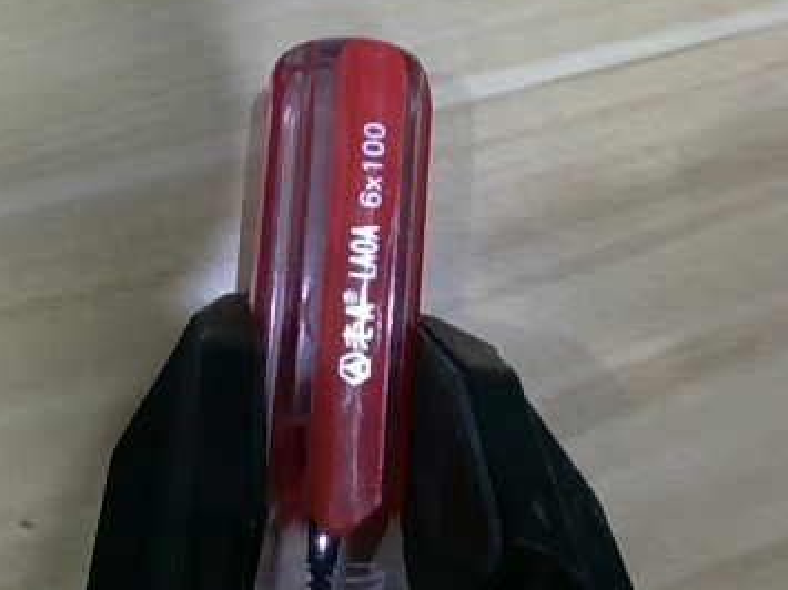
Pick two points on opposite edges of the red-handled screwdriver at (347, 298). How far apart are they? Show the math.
Actual size ~ 2.2 cm
Endpoints: (247, 290), (417, 304)
Size in pixels = sqrt((417 - 247)**2 + (304 - 290)**2) = 171 px
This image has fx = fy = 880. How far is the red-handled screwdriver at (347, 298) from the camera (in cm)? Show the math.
Depth = focal length * actual size / size in pixels = 880 * 2.2 / 171 = 11.3 cm
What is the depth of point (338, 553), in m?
0.106
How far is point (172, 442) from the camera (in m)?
0.090
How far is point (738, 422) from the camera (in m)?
0.129
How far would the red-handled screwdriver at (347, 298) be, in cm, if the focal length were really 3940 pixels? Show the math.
Depth = focal length * actual size / size in pixels = 3940 * 2.2 / 171 = 50.7 cm
